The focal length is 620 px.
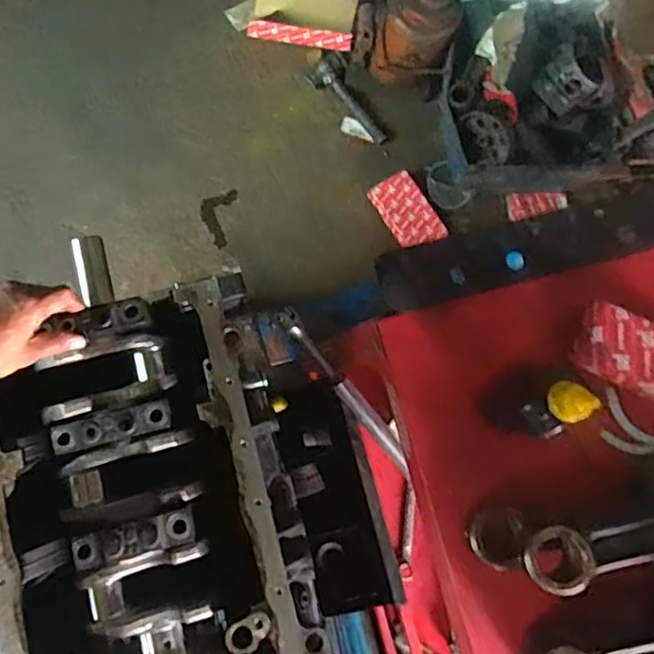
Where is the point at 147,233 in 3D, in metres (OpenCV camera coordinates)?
(-0.387, -0.202, 1.279)

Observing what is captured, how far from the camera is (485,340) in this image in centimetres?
58.6

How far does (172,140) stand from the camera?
1.335 m

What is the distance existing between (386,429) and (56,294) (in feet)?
1.593

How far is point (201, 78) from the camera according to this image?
137.0 centimetres

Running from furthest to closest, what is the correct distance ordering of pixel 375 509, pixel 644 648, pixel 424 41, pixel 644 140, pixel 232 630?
1. pixel 644 140
2. pixel 424 41
3. pixel 375 509
4. pixel 232 630
5. pixel 644 648

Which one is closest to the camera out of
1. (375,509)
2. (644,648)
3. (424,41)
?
(644,648)

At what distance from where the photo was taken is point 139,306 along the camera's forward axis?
0.609m

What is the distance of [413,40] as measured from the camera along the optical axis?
115.0cm

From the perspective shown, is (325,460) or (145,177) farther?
(145,177)

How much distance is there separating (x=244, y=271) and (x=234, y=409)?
71.7 centimetres

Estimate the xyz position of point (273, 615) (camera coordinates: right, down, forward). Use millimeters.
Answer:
(-53, 261, 600)

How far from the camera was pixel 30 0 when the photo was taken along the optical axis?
53.24 inches

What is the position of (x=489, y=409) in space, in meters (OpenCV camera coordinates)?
(0.141, 0.070, 0.587)

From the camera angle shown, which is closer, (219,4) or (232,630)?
(232,630)

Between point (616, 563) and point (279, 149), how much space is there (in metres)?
1.038

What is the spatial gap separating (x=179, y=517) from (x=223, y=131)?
3.173 feet

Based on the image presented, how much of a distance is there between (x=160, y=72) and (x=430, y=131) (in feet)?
2.118

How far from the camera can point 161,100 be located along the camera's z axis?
136.6cm

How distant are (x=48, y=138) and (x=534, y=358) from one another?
119.8 cm

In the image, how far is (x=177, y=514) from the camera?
0.604 metres

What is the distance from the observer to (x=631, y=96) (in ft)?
3.996

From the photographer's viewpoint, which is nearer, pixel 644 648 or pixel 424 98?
pixel 644 648
